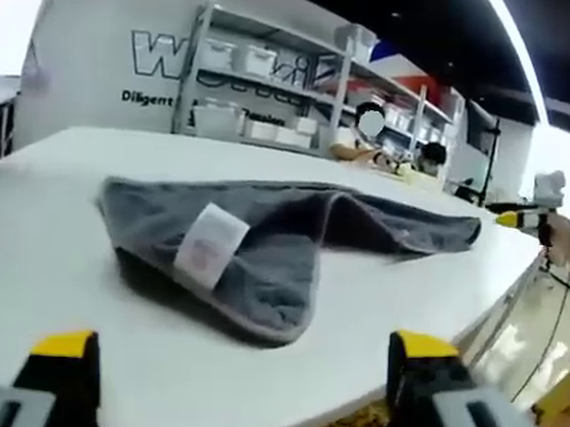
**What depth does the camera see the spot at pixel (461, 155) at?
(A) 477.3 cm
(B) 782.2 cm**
A

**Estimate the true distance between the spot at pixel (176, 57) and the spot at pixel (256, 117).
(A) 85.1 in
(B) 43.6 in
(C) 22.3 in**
B

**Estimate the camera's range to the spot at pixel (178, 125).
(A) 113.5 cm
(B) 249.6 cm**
B

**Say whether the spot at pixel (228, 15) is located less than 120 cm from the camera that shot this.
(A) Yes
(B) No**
B

